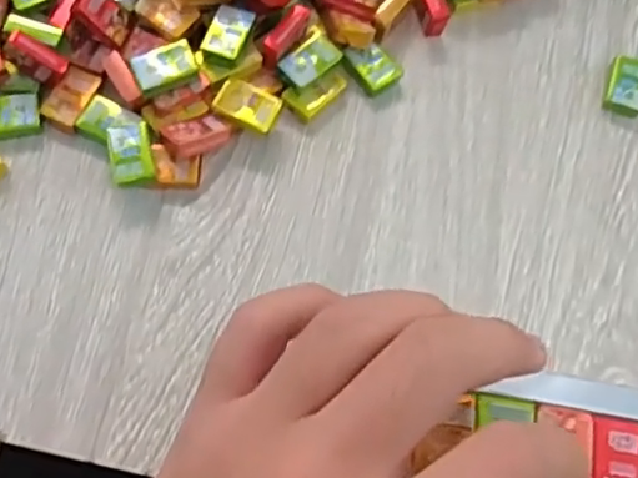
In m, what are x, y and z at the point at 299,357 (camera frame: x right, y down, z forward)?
(-0.005, 0.029, 0.193)

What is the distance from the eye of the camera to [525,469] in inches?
6.91

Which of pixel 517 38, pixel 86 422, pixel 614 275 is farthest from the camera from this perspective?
pixel 517 38

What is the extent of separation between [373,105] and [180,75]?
0.087 metres

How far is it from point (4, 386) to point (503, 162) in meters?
0.223

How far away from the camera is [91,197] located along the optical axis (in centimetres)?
31.6

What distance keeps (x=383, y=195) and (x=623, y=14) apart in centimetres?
15.4

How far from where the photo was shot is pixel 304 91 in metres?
0.327

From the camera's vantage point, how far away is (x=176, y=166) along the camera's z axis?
0.315 metres

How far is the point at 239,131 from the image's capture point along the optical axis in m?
0.329

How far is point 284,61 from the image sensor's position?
0.321 meters

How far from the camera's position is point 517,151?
33.5 centimetres

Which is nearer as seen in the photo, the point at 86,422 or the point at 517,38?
the point at 86,422

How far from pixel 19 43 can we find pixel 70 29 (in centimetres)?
2.4

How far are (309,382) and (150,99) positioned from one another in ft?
0.554

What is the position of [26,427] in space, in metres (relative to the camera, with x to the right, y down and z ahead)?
(-0.109, 0.069, 0.288)

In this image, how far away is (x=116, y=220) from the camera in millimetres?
314

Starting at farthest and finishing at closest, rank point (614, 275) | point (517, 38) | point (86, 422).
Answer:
point (517, 38) → point (614, 275) → point (86, 422)

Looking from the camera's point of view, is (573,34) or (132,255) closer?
(132,255)

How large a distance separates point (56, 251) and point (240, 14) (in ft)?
0.413

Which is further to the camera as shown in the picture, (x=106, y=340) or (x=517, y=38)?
(x=517, y=38)

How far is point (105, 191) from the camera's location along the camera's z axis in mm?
317

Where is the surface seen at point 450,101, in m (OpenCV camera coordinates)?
(0.059, -0.063, 0.339)
